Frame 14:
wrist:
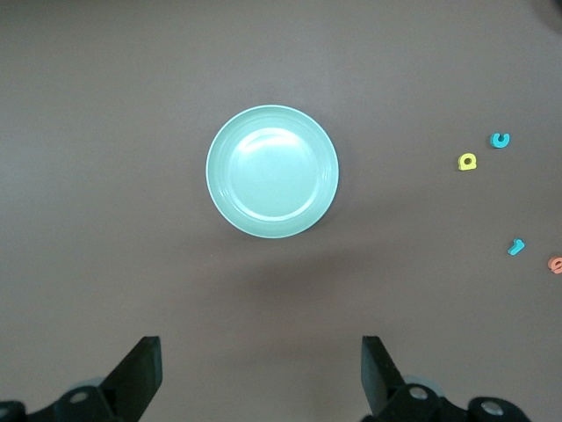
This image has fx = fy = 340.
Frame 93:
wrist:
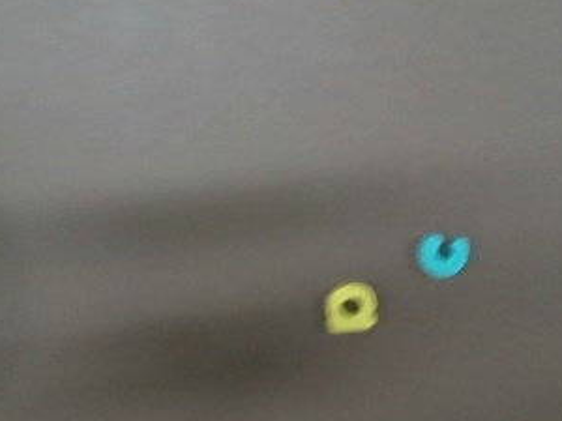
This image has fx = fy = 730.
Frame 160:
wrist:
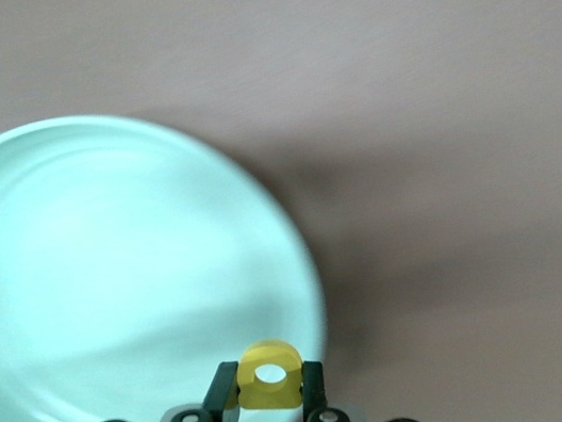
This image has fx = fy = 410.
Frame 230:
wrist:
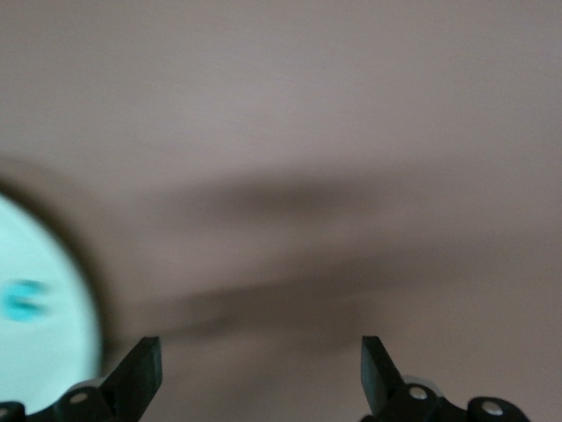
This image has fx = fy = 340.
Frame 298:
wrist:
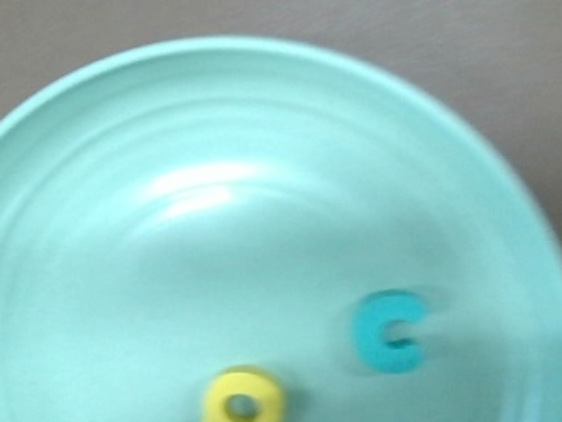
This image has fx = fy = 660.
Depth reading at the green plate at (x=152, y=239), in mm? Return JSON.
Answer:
{"estimate_mm": 202}
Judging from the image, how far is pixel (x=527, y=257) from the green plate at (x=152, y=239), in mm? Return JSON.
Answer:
{"estimate_mm": 109}
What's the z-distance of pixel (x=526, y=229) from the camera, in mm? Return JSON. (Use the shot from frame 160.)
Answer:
{"estimate_mm": 201}
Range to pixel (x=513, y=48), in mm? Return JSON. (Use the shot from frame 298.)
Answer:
{"estimate_mm": 194}
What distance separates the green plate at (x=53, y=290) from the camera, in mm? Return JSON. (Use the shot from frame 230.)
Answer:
{"estimate_mm": 208}
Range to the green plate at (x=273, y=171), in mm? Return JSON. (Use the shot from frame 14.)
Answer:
{"estimate_mm": 526}
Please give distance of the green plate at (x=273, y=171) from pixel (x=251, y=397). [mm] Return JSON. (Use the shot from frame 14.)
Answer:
{"estimate_mm": 401}
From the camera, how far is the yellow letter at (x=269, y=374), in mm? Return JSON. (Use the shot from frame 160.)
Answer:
{"estimate_mm": 156}
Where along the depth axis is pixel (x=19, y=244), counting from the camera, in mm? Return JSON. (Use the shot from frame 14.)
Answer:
{"estimate_mm": 562}
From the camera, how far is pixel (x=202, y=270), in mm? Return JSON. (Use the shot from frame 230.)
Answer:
{"estimate_mm": 217}
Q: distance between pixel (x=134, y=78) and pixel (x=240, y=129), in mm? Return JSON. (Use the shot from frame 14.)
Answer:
{"estimate_mm": 176}
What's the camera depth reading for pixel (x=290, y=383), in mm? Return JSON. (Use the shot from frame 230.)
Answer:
{"estimate_mm": 234}
